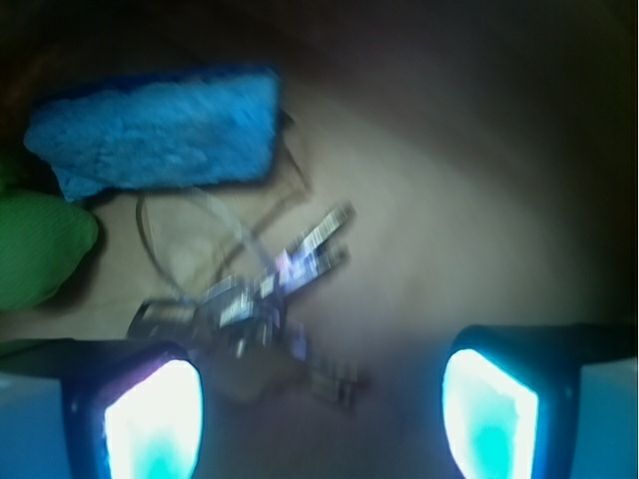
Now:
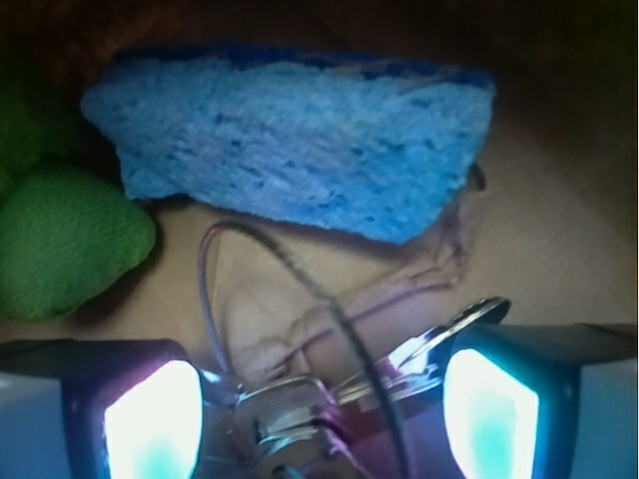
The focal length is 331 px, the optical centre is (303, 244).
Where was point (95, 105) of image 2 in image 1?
[36, 140]
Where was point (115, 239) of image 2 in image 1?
[71, 231]
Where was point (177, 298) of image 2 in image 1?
[128, 263]
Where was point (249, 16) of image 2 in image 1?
[116, 42]
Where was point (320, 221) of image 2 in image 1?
[210, 179]
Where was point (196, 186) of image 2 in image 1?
[119, 178]
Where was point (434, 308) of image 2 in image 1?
[300, 214]
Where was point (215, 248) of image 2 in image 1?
[144, 220]
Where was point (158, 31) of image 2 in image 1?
[46, 70]
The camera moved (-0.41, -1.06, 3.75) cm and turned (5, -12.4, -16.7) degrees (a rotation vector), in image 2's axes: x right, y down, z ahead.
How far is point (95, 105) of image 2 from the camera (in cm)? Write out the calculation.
In image 1: (36, 140)
Lens distortion: too large to triangulate
Depth ≈ 5.4 cm
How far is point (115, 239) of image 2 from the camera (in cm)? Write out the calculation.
In image 1: (71, 231)
Lens distortion: too large to triangulate
Depth ≈ 6.9 cm
